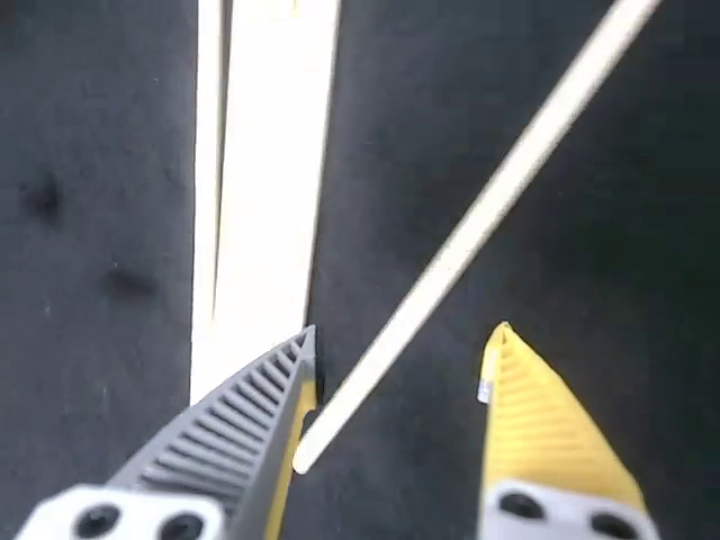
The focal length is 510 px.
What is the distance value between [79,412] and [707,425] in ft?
0.679

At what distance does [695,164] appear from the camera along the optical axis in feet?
0.441

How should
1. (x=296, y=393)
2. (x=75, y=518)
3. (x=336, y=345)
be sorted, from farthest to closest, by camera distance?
(x=336, y=345) > (x=296, y=393) > (x=75, y=518)

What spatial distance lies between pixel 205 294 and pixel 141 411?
0.170ft

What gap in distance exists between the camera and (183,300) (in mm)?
164

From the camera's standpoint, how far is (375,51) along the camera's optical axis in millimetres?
134

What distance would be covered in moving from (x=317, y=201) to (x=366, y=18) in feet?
0.164

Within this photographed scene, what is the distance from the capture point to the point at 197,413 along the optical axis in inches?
3.92

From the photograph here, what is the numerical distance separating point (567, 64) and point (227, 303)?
11.9 cm

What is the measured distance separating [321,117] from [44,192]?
0.090 metres

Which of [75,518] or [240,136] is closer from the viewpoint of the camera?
[75,518]

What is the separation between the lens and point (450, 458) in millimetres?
166

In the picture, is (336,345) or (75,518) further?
(336,345)

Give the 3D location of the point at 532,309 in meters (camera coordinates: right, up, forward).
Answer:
(0.051, -0.011, 0.150)

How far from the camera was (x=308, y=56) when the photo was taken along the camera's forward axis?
138 mm

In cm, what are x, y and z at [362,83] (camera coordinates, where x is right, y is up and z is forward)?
(0.1, 5.1, 13.7)

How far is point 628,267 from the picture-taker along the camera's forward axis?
0.144 metres

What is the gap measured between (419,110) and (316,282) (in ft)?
0.192

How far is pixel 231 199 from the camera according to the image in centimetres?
15.2

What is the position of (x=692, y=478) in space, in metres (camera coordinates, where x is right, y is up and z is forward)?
(0.105, -0.065, 0.160)

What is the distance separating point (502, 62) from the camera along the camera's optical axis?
132 millimetres

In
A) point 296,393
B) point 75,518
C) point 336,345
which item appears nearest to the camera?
point 75,518
